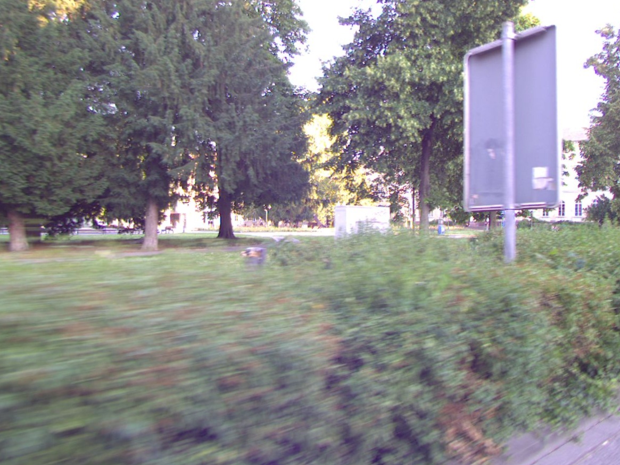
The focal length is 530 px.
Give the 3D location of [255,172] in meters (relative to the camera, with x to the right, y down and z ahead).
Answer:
(-2.15, -2.26, 20.54)

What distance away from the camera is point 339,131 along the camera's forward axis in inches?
776

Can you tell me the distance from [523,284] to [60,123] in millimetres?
15025

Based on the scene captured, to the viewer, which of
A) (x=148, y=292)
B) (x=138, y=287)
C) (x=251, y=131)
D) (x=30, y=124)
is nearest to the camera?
(x=148, y=292)

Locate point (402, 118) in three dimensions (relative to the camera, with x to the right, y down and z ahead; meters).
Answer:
(2.71, -3.27, 15.71)

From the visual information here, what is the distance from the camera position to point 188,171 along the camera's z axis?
739 inches

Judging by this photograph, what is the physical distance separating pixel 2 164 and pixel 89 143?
4183 mm

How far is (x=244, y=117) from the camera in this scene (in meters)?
17.2

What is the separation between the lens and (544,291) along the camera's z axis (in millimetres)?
3922

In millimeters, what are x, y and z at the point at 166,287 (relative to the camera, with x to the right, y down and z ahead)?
(-2792, 1029, 10192)

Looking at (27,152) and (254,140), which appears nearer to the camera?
(27,152)

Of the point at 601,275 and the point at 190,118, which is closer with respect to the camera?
the point at 601,275

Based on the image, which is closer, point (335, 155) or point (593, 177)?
point (335, 155)

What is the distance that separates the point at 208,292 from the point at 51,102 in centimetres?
1015

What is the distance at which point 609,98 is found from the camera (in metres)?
33.1

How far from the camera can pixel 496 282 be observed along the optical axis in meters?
3.58

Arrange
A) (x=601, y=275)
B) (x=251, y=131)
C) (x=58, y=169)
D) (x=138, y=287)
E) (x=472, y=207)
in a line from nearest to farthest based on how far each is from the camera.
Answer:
(x=601, y=275) < (x=472, y=207) < (x=138, y=287) < (x=58, y=169) < (x=251, y=131)

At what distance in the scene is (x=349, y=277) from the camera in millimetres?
3314

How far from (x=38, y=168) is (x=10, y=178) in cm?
108

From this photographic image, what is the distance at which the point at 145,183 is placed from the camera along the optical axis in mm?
20133

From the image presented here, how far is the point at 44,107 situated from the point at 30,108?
0.84 meters

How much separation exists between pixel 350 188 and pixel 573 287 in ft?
53.9

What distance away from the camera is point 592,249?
19.6 ft
